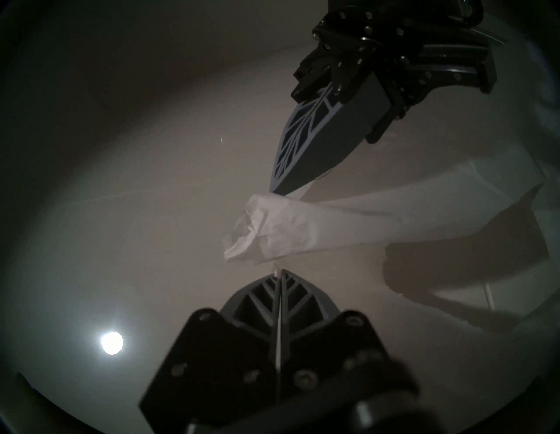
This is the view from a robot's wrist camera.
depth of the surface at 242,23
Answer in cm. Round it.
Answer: ~73 centimeters
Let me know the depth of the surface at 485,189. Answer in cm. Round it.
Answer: ~16 centimeters
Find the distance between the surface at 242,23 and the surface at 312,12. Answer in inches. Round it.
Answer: ~11 inches
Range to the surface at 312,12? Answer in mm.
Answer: ~696 millimeters
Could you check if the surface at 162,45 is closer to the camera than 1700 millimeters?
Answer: Yep
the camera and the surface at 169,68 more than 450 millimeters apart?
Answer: Yep
